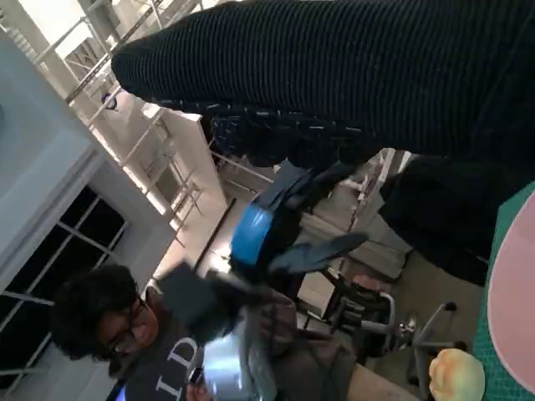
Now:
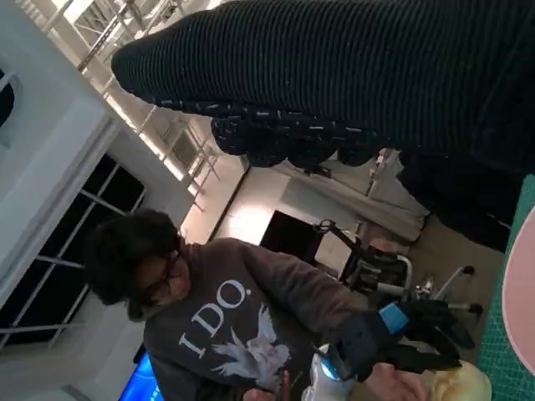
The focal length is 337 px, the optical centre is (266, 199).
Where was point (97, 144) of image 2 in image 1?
[79, 175]
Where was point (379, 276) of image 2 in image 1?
[362, 313]
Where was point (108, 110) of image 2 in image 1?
[92, 142]
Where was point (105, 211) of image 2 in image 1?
[82, 245]
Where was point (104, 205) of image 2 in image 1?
[81, 238]
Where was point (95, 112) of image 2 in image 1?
[79, 143]
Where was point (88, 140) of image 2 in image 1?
[70, 171]
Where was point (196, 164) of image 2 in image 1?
[179, 199]
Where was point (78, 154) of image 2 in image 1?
[58, 185]
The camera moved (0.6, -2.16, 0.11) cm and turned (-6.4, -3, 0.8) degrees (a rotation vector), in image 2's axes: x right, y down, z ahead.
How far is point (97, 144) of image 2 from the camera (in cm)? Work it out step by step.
In image 1: (79, 175)
Lens distortion: small
Without the rotation = (79, 175) rotated by (6.4, 3, -0.8) degrees = (99, 140)
Shift in y = 140 - 144 = -4 px, too small to triangulate
Depth: about 211.2 cm
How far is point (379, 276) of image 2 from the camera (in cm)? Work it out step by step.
In image 1: (362, 313)
Lens distortion: small
Without the rotation = (362, 313) rotated by (6.4, 3, -0.8) degrees = (379, 272)
Shift in y = 272 - 276 = -4 px, too small to triangulate
Depth: about 241.1 cm
